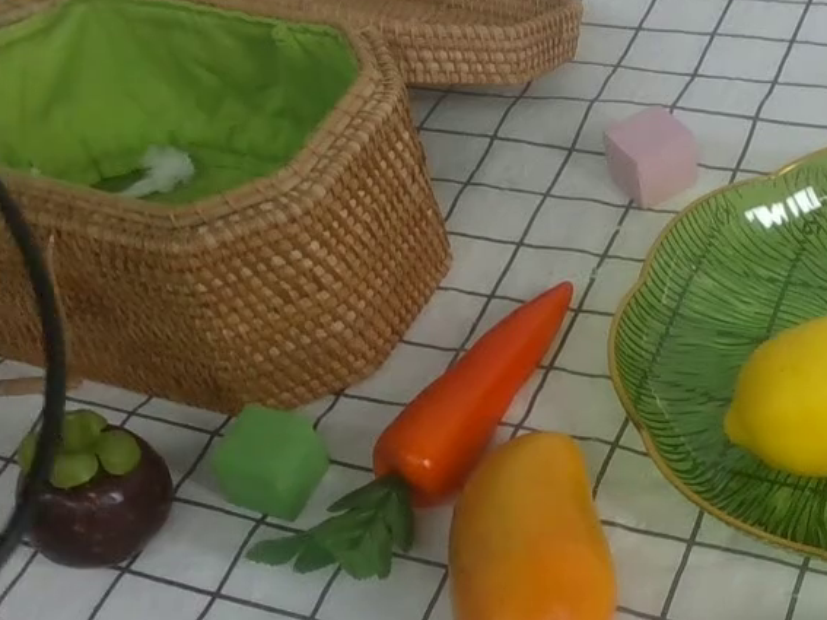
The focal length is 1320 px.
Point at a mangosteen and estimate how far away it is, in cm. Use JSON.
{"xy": [102, 506], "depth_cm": 56.7}
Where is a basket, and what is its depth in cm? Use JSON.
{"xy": [245, 295], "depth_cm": 58.1}
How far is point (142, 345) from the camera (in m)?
0.627
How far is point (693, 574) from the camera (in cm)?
54.7
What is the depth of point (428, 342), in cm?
66.4
